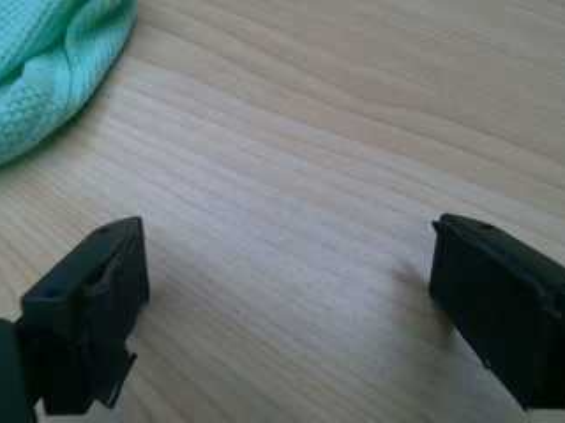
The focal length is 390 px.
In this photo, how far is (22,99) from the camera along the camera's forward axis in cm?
11.2

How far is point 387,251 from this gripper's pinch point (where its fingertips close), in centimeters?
3.0

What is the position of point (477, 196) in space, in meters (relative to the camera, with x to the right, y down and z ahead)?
(0.061, -0.005, 0.124)

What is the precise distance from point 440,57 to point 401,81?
0.022 meters

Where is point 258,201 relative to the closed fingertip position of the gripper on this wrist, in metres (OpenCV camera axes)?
(-0.009, -0.009, 0.006)

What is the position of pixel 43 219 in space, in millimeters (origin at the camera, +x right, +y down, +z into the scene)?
(-73, 2, 112)

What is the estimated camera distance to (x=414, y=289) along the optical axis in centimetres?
10.9

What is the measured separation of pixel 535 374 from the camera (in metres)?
0.065

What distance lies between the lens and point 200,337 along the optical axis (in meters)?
0.099

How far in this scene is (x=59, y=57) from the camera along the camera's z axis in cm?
13.4

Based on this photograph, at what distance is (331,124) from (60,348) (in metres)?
0.106

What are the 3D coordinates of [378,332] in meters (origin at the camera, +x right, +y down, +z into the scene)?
(0.025, 0.032, 0.103)

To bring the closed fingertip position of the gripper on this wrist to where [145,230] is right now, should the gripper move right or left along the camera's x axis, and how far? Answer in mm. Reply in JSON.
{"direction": "left", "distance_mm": 42}

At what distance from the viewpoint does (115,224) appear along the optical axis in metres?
0.083

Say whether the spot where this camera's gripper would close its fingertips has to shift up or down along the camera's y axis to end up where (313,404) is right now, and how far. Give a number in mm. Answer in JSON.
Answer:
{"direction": "down", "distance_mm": 41}

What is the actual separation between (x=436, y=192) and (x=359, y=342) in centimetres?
5.4

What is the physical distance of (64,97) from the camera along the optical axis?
4.77 inches

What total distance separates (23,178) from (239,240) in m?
0.074

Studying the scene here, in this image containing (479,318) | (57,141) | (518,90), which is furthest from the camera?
(518,90)

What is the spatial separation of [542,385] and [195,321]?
0.075m

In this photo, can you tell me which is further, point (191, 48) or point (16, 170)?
point (191, 48)

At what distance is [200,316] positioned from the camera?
102 mm

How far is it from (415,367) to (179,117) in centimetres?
10.7

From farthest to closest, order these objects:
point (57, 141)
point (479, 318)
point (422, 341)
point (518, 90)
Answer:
point (518, 90) > point (57, 141) > point (422, 341) > point (479, 318)

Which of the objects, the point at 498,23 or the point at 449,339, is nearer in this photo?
the point at 449,339

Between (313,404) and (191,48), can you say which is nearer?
(313,404)

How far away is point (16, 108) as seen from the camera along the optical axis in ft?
0.364
